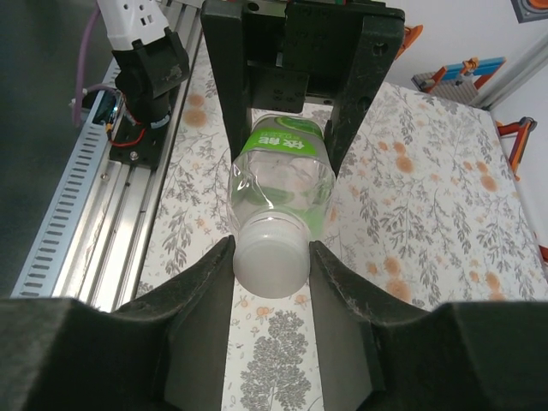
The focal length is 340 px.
[request] Pixel (181, 162) from the whitish cap located at (271, 261), distance? Use a full sentence.
[reply] The distance separating pixel (181, 162) and the whitish cap located at (271, 261) is roughly 42.7 cm.
[request] Find how much deeper pixel (510, 187) is than the whitish cap located at (271, 261) in this image. Use a full sentence.
[reply] The camera's distance to pixel (510, 187) is greater than its distance to the whitish cap located at (271, 261) by 58.3 cm.
[request] Is pixel (304, 241) in excess of 9 cm from the lens?
[reply] Yes
